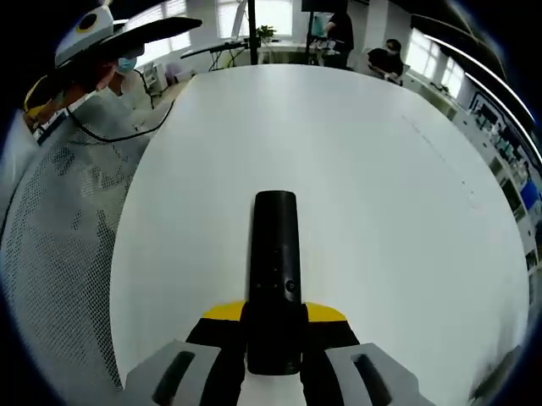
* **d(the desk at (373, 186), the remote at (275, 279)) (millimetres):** 154
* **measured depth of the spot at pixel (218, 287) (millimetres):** 128
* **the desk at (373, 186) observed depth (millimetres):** 182
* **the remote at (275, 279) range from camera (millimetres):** 111
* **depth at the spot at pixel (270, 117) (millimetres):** 255
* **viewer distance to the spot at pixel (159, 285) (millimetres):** 125
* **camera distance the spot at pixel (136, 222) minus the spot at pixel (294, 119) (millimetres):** -95
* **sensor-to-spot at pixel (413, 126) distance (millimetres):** 290
